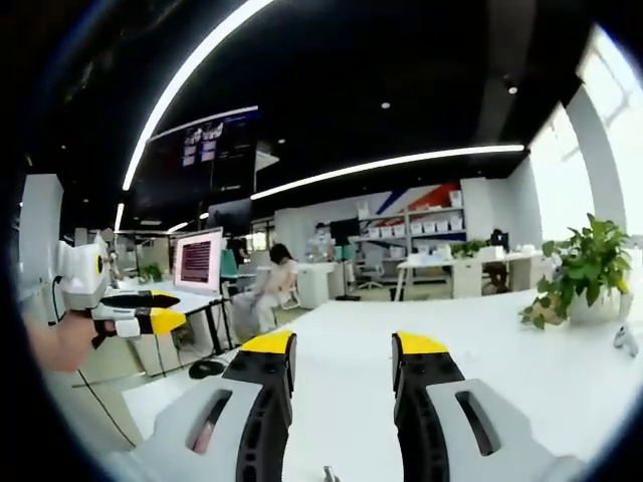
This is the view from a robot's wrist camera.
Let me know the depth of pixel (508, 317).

56.2 centimetres

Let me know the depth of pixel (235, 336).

206.2 centimetres

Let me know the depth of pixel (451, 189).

489.2 centimetres

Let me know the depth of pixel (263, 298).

210.2 centimetres

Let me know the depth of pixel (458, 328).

61.2 centimetres

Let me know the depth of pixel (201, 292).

64.9 centimetres

